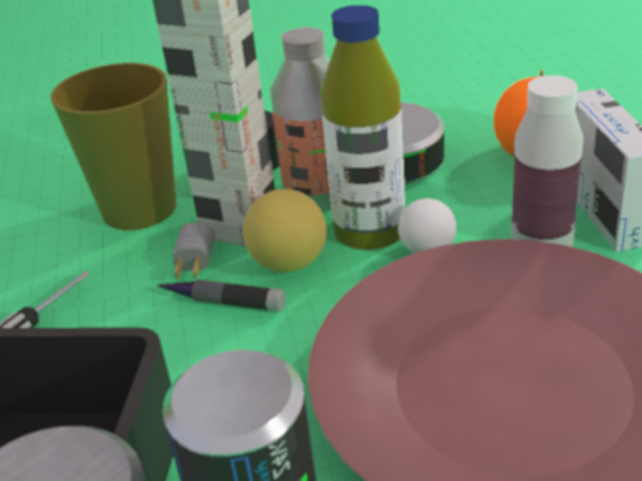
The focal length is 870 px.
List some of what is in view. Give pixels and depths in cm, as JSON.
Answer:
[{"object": "marker", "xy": [229, 294], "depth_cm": 57.0}, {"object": "cup", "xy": [121, 141], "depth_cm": 60.9}]

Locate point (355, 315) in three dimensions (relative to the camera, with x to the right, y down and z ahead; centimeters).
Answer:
(2.1, 4.6, 53.4)

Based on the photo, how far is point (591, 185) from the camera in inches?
23.99

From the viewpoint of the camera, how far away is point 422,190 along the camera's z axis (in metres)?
0.673

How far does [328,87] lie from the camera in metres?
0.558

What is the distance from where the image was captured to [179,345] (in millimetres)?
552

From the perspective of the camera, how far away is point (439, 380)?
501 millimetres

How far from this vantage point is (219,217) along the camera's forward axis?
2.055 ft

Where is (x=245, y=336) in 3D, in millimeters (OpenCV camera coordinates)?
(-48, 61, 553)

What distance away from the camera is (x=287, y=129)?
0.628 m

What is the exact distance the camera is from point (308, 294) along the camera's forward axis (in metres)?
0.582
